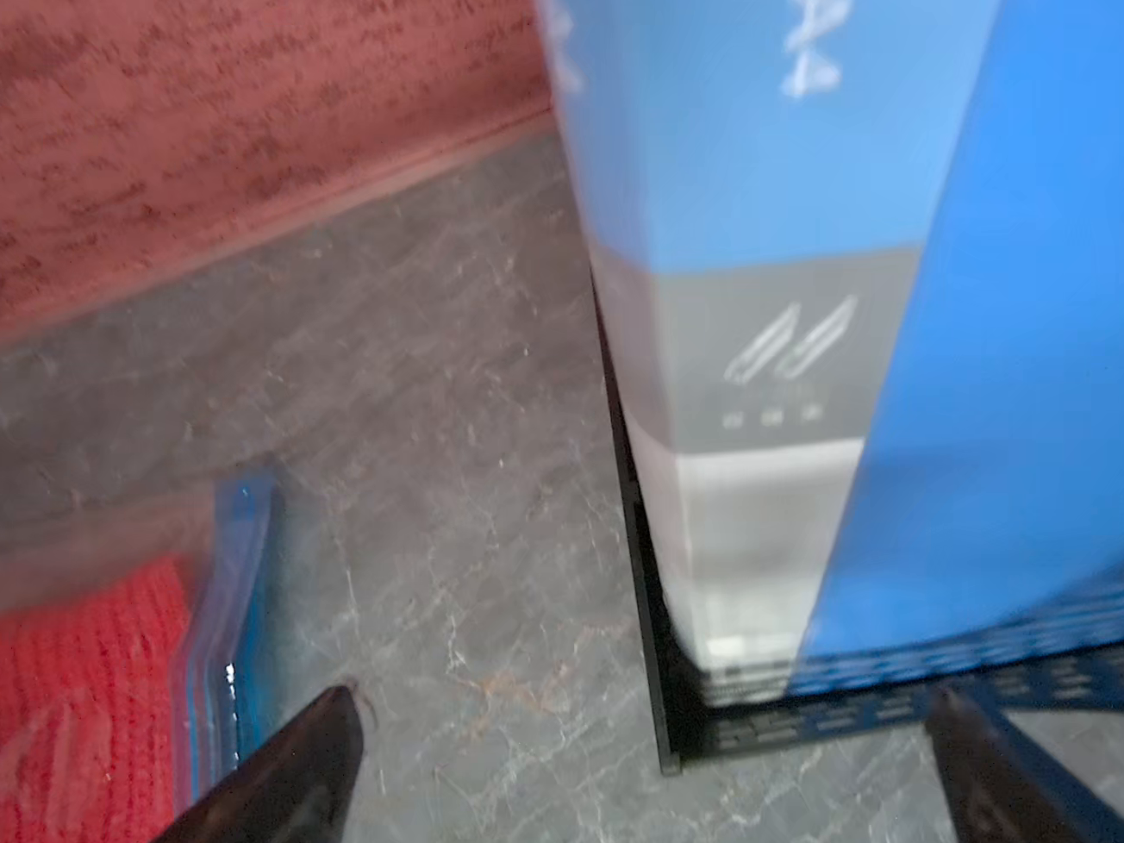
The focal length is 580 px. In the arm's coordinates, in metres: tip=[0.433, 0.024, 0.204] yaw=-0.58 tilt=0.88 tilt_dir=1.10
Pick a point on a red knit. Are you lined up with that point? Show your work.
Red knit: at (38, 783)
Spot straight below the gripper: (690, 694)
Gap right in the image ≈ -0.286 m
Gap up in the image ≈ -0.038 m
Image right, in the arm's axes = (cos(yaw), sin(yaw)) = (cos(-0.58), sin(-0.58)) = (0.836, -0.548)
Image up, in the arm's axes = (-sin(yaw), cos(yaw)) = (0.548, 0.836)
Move = gap right × image right + gap up × image up = -0.286 × (0.836, -0.548) + (-0.038) × (0.548, 0.836) = (-0.260, 0.125) m
Target = tip + move = (0.433, 0.024) + (-0.260, 0.125) = (0.173, 0.149) m
Length of the move = √((-0.260)² + 0.125²) = 0.288 m
Lined up (within 0.02 m)? 0.288 ≥ 0.02, so no
